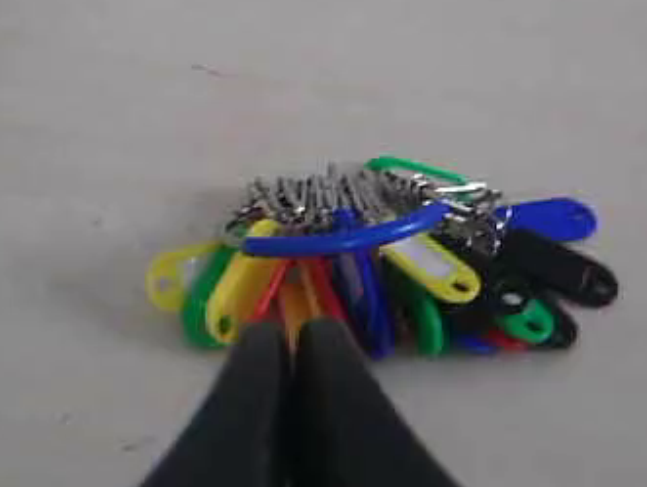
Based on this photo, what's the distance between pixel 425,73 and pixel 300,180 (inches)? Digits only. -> 4.5
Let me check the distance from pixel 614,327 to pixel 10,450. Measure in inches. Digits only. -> 8.6
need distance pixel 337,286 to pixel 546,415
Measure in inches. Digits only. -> 3.4
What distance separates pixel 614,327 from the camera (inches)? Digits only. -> 14.6
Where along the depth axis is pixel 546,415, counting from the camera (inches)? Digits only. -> 13.4
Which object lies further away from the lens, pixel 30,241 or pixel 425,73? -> pixel 425,73
